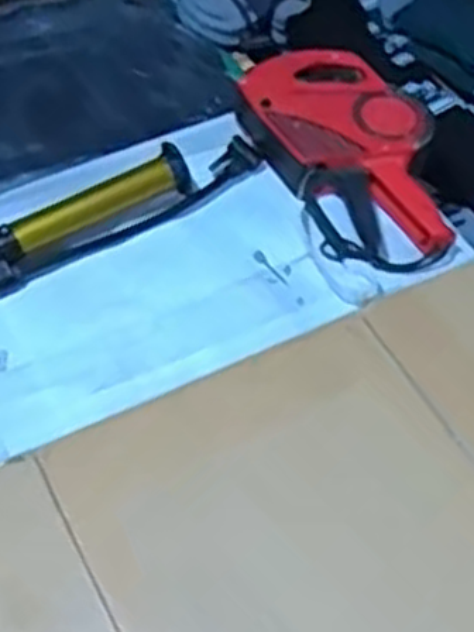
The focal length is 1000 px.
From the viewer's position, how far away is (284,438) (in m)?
0.673

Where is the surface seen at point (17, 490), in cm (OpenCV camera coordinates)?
(-14.0, 11.2, 65.1)

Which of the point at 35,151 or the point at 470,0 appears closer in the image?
the point at 35,151

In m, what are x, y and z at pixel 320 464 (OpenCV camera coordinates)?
(0.056, 0.099, 0.661)

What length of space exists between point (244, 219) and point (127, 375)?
17.6cm

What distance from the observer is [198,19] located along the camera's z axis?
3.362ft

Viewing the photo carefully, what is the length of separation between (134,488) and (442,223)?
1.046 ft

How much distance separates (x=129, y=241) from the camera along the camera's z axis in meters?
0.805

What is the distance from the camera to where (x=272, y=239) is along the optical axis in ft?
2.635

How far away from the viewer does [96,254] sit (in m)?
0.795

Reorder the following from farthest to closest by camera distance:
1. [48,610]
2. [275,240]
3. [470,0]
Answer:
[470,0] → [275,240] → [48,610]

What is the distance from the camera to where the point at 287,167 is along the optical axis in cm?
83.6

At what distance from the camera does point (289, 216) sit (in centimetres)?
82.1

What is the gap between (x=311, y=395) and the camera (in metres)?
0.693

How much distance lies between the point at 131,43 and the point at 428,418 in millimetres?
521

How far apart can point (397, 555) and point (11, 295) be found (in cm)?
34.5

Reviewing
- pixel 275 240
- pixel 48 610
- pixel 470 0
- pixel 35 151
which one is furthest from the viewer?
pixel 470 0

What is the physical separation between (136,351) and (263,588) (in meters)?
0.209

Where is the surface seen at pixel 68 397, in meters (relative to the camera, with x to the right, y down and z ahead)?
(-0.117, 0.057, 0.706)

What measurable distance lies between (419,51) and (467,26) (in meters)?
0.069

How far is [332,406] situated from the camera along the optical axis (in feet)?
2.247

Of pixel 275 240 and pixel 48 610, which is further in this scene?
pixel 275 240

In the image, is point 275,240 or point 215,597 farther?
point 275,240
